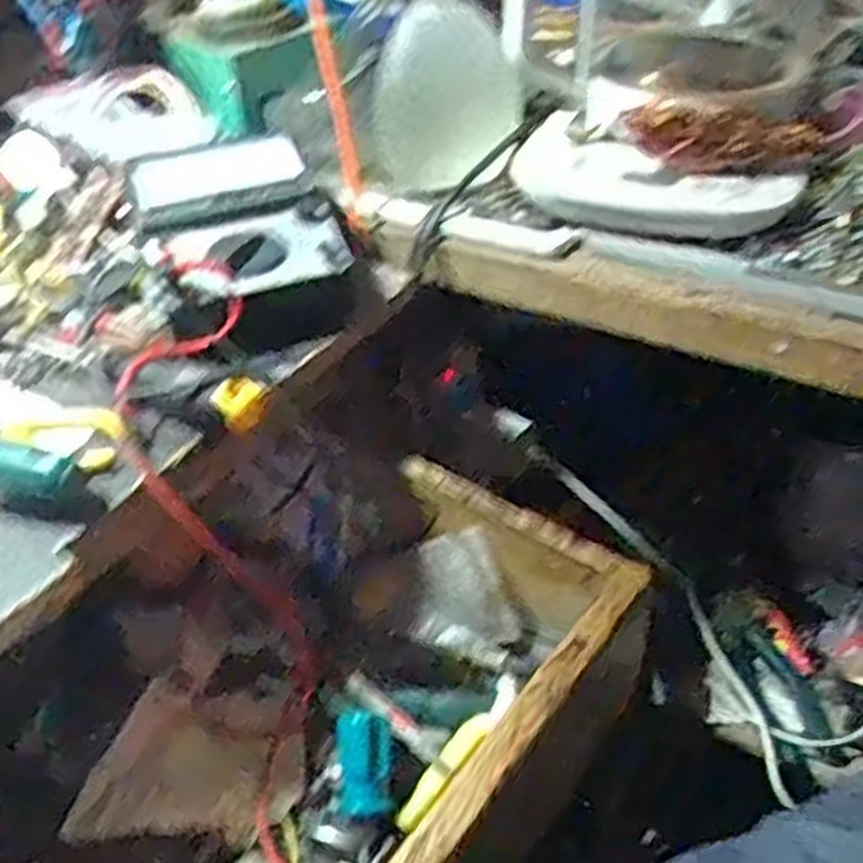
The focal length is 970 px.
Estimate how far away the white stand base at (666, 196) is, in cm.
57.7
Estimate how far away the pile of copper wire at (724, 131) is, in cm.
56.4
